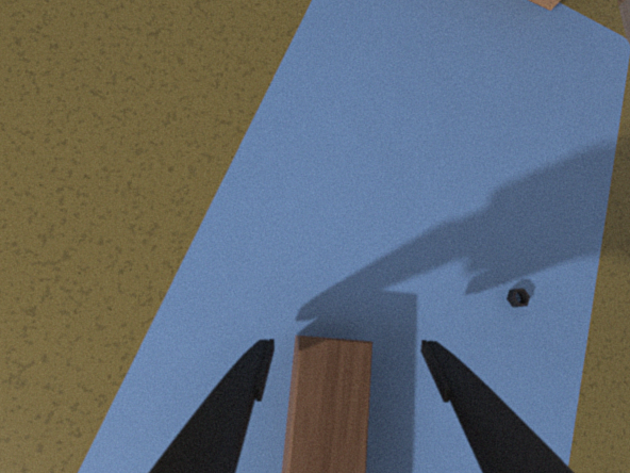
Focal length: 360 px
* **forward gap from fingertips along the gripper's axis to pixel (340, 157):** 6.3 cm
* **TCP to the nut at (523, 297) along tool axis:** 4.2 cm
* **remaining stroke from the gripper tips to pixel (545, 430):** 1.2 cm
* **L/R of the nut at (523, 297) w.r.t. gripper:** right
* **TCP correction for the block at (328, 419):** 0.9 cm left; 2.3 cm down
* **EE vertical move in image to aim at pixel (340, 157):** up
